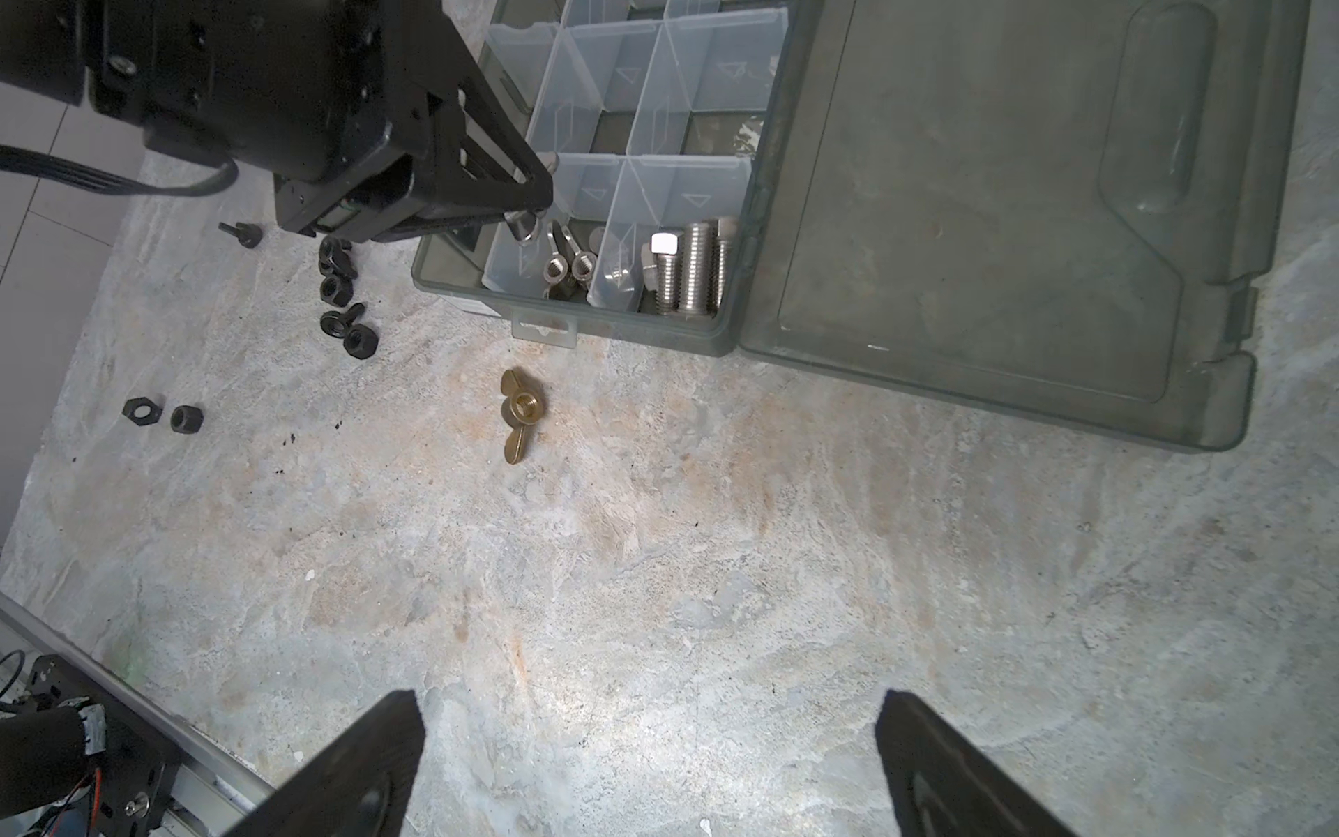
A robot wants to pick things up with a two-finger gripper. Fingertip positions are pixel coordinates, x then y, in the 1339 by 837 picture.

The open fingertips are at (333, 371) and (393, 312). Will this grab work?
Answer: Yes

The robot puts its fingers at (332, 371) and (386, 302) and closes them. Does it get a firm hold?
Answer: Yes

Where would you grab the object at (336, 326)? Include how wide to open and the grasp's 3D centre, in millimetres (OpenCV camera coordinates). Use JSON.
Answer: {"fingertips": [[335, 305], [365, 381]], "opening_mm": 74, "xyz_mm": [-226, -75, 356]}

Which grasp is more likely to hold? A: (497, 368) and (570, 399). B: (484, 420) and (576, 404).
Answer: B

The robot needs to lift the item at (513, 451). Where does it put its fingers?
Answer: [[485, 399], [558, 429]]

